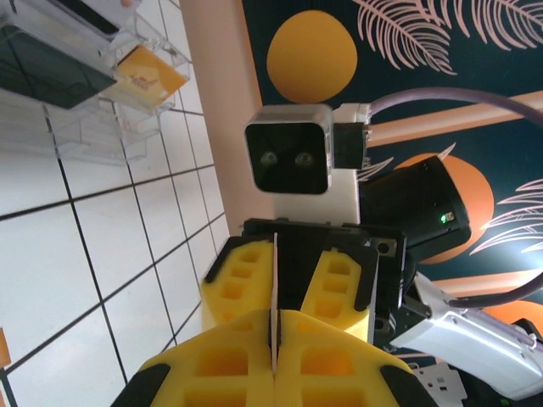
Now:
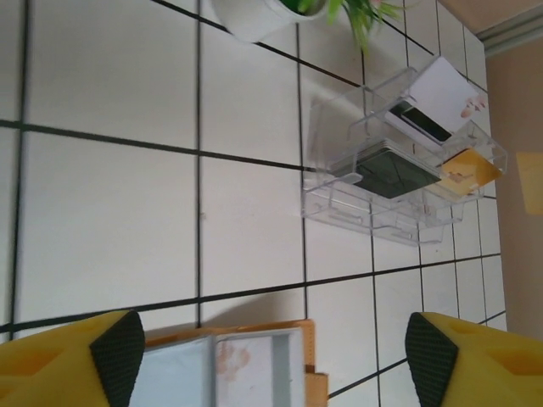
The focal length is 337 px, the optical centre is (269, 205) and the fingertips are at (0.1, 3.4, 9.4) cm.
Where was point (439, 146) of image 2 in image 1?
[106, 41]
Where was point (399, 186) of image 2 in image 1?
[74, 92]
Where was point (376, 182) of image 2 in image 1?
[39, 87]
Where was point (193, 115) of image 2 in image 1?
out of view
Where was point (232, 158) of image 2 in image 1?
out of view
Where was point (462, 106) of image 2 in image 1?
out of view
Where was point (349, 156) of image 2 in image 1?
out of view
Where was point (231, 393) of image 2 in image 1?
out of view
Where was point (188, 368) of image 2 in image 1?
out of view
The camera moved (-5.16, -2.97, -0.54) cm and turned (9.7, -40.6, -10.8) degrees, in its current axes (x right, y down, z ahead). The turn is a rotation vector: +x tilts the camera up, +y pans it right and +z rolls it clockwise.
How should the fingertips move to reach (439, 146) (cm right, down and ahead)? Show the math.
Same point in image 1: (106, 41)
Lens distortion: small
Without the rotation = (106, 41) rotated by (-9.7, 40.6, 10.8) degrees = (384, 111)
Parallax in x = 384 − 439 = -55 px
Pixels from centre = 384 − 269 = 115 px
Depth = (focal length × move right − pixels from centre × move ahead) / parallax = (337 × (-5.16) − 115 × (-0.54)) / (-55) = (-1738.92 − (-62.1)) / (-55) = -1676.82 / (-55) = 30.5 cm
Right of the camera = (x − centre x) × depth / focal length = (439 − 269) × 30.5 / 337 = 15.4 cm
Down from the camera = (y − centre y) × depth / focal length = (146 − 205) × 30.5 / 337 = -5.3 cm
From the fingertips = (right, down, depth) − fingertips = (15.4, -5.3, 30.5) − (0.1, 3.4, 9.4) = (15.3, -8.7, 21.1) cm
Between the fingers? no
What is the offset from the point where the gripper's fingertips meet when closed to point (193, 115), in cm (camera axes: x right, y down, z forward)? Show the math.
Same point in image 1: out of view, so can't triangulate
Depth ≈ 23.2 cm
Right of the camera = (x − centre x) × depth / focal length = (193 − 269) × 23.2 / 337 = -5.2 cm
Down from the camera = (y − centre y) × depth / focal length = (115 − 205) × 23.2 / 337 = -6.2 cm
From the fingertips = (right, down, depth) − fingertips = (-5.2, -6.2, 23.2) − (0.1, 3.4, 9.4) = (-5.3, -9.6, 13.8) cm
Between the fingers? no
